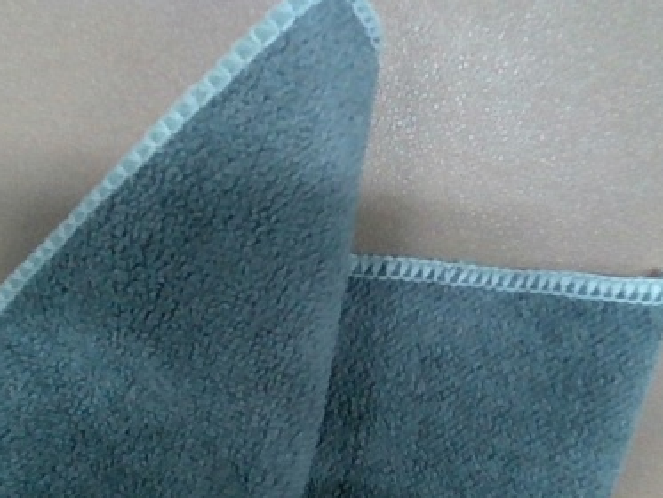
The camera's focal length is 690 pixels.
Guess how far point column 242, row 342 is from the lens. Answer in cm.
15.8 centimetres

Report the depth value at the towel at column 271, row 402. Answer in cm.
15.8 centimetres

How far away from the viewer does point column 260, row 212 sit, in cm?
15.4 centimetres

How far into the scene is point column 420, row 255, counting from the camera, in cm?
16.3 centimetres

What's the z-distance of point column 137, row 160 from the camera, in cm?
15.3 centimetres

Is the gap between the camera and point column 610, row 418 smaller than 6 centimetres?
no

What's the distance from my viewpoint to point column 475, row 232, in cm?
16.1 centimetres

